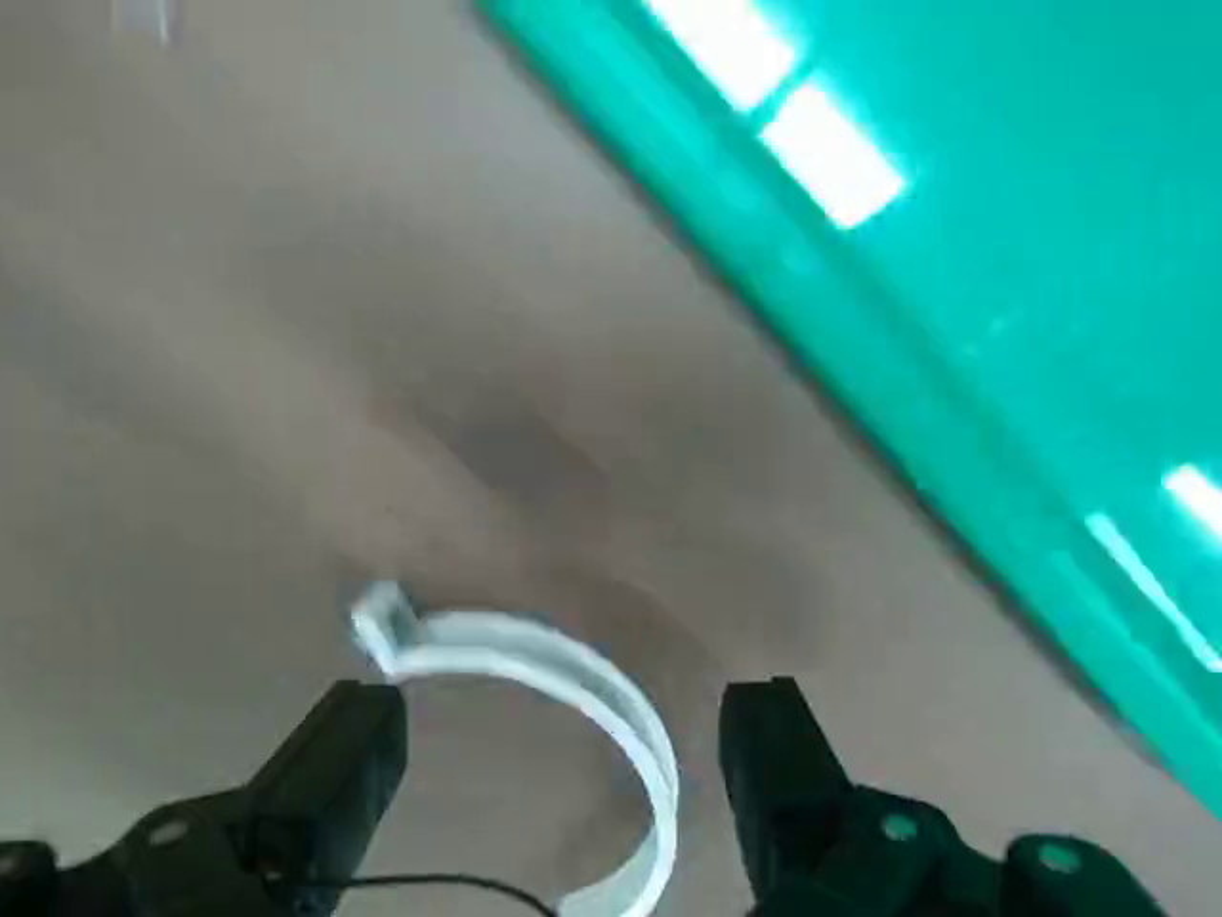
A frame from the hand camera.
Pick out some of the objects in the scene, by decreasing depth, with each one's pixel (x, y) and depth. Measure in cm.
1. white curved plastic clip: [403, 644]; 21.0 cm
2. green plastic tray: [990, 232]; 17.2 cm

